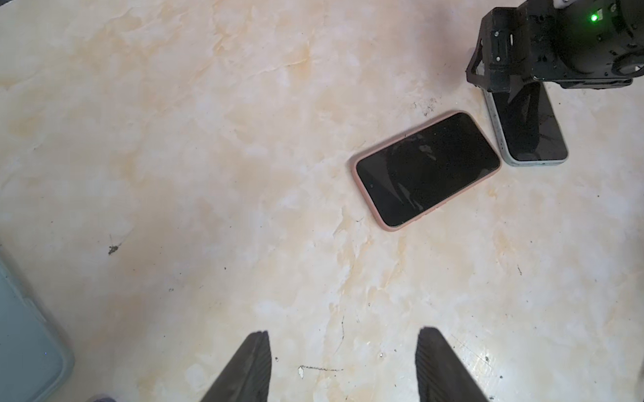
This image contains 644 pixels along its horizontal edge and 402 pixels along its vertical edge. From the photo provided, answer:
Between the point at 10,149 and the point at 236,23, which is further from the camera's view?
the point at 236,23

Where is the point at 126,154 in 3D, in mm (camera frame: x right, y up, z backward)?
(-180, 42, -314)

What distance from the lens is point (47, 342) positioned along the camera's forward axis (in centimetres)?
26.7

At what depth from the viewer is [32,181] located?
0.301m

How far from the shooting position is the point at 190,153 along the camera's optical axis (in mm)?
318

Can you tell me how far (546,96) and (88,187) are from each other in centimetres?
48.0

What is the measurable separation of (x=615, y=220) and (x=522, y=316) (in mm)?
150

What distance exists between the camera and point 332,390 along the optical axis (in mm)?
269

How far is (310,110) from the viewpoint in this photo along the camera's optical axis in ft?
1.117

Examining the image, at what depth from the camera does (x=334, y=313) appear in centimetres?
28.5

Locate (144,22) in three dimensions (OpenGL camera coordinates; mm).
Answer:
(-198, 188, -360)

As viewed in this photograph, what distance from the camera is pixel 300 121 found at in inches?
13.23

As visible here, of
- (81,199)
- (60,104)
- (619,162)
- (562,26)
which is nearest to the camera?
(562,26)

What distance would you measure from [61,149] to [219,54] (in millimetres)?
170

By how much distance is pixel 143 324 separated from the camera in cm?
27.5

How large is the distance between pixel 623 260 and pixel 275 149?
358 mm

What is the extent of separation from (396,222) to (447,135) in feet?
0.357

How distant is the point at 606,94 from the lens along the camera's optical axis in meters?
0.375

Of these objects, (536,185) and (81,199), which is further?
(536,185)

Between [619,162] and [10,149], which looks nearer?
[10,149]

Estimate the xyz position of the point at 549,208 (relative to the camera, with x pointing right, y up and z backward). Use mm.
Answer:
(234, -6, -325)

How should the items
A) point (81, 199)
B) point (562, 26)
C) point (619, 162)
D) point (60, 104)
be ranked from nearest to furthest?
point (562, 26)
point (81, 199)
point (60, 104)
point (619, 162)

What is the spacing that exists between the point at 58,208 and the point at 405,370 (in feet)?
1.037
